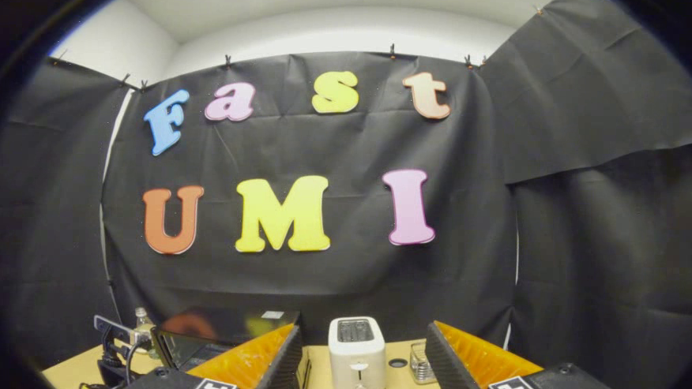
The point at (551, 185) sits 63.6 centimetres from the camera.
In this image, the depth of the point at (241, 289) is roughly 78.9 centimetres.
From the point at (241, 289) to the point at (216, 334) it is 41.2 centimetres.
